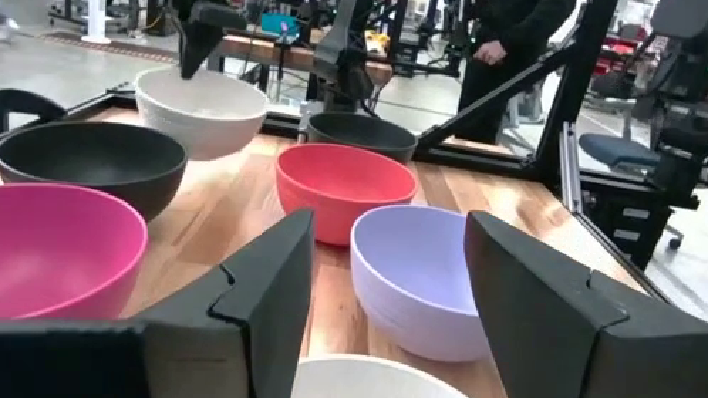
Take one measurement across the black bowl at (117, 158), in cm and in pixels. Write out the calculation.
Physical span ≈ 15.5 cm
Edges: (8, 137), (180, 183)
Span in pixels = sqrt((180 - 8)^2 + (183 - 137)^2) = 178 px
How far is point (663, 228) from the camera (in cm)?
82.3
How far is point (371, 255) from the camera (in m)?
0.381
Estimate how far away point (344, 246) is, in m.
0.474
